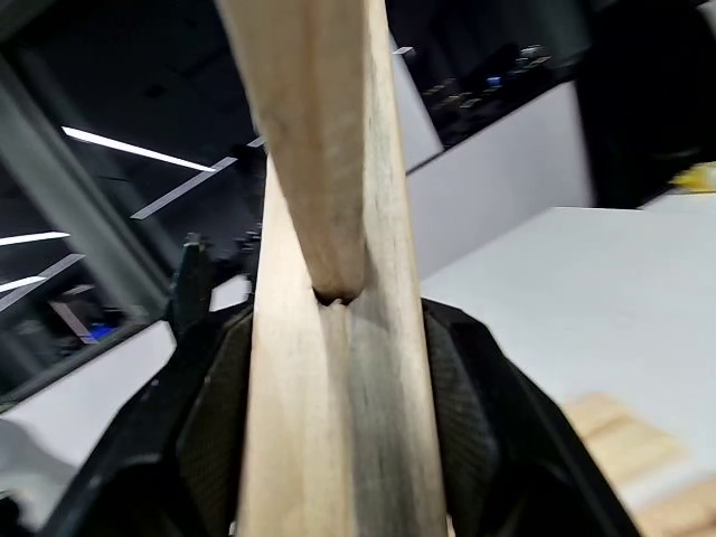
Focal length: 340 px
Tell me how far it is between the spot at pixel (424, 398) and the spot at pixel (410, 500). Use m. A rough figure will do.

I get 0.02m.

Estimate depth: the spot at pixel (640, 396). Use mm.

327mm.

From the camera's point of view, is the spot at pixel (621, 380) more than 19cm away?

yes

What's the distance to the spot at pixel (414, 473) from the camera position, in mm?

It's about 66mm away.

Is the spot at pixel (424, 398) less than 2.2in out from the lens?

no

